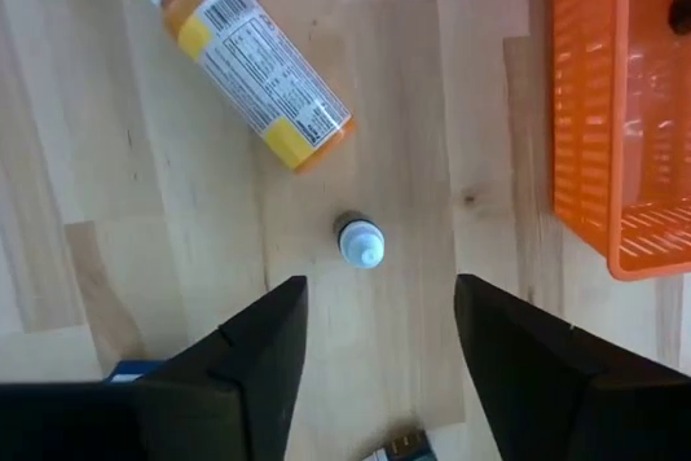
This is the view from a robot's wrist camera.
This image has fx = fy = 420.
Q: Turn this photo upside down. Is the gripper then to the left or right of the small bottle @ column 221, row 27?
A: Left
Q: From which side should air be blown at the small bottle @ column 221, row 27 to move it away from the photo's middle, right or left?
A: Right
